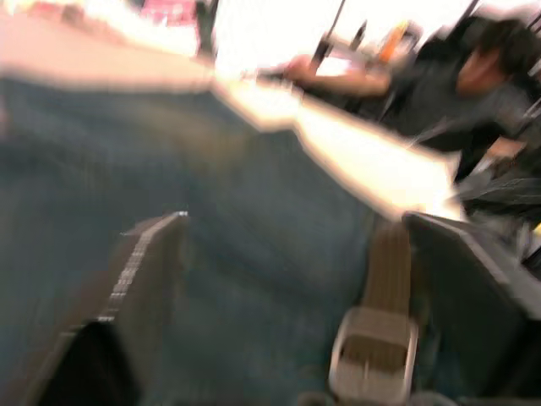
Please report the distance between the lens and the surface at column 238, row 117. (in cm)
50.7 centimeters.
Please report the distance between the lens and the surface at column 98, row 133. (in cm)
32.6 centimeters.
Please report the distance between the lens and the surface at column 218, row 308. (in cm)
20.7 centimeters.
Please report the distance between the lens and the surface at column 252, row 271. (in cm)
24.8 centimeters.
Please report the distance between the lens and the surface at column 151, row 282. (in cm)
7.3 centimeters.
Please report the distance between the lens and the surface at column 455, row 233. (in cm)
7.9 centimeters.
